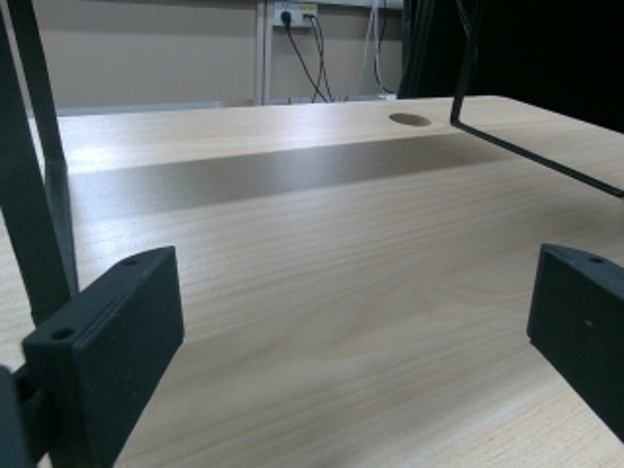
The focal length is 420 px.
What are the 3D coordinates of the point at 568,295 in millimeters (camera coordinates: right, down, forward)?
(51, 12, 83)

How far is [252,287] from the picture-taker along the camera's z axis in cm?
24.1

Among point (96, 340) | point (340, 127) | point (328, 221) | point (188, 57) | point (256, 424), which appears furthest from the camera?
point (188, 57)

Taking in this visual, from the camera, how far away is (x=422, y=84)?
4.608 ft

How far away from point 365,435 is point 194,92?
4.663 feet

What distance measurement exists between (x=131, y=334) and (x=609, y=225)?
0.399 metres

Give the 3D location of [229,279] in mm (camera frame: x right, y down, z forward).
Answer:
(-48, 26, 245)

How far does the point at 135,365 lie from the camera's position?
7.6 cm

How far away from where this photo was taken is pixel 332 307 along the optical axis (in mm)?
232

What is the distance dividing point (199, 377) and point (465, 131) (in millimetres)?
505

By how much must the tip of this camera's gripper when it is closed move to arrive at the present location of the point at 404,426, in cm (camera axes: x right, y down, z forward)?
(2.6, 7.1, 5.8)

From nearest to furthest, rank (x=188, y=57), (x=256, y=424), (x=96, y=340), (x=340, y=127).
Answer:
(x=96, y=340) → (x=256, y=424) → (x=340, y=127) → (x=188, y=57)

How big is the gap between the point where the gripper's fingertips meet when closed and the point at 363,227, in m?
0.204

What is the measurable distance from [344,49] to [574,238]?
1.561m

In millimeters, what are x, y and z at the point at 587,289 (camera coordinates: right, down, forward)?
(52, 11, 78)

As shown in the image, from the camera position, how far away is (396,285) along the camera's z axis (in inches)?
10.03

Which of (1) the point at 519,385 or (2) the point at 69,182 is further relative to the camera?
(2) the point at 69,182

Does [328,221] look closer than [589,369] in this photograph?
No

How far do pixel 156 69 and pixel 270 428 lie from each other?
137.2cm

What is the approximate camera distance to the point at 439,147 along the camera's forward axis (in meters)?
0.504

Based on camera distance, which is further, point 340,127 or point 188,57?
point 188,57

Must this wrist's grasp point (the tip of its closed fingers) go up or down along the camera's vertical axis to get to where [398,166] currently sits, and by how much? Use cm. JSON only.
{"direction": "up", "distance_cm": 7.6}

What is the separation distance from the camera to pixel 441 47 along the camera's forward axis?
4.445 ft

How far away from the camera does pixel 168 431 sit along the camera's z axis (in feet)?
0.528

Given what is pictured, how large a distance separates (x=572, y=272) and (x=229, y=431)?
0.440ft

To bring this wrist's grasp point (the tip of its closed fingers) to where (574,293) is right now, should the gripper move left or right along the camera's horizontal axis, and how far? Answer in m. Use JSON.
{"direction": "right", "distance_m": 0.039}

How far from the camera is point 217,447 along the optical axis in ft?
0.516
